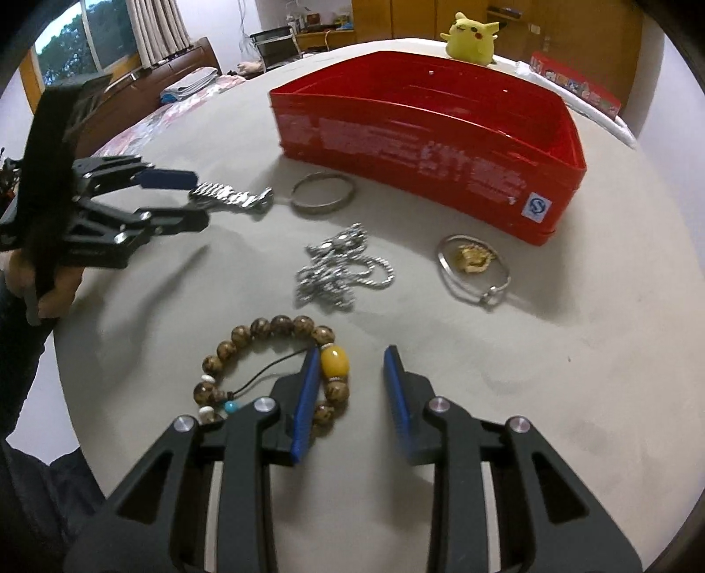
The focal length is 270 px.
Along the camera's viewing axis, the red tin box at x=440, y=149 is 5.8 in out.
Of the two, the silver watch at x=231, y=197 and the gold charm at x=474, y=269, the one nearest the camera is the gold charm.
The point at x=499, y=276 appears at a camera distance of 5.8 in.
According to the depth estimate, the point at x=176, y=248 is 7.0 in from the camera.
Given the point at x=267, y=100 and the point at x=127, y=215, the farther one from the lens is the point at x=267, y=100.
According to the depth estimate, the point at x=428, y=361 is 4.9 in from the camera.
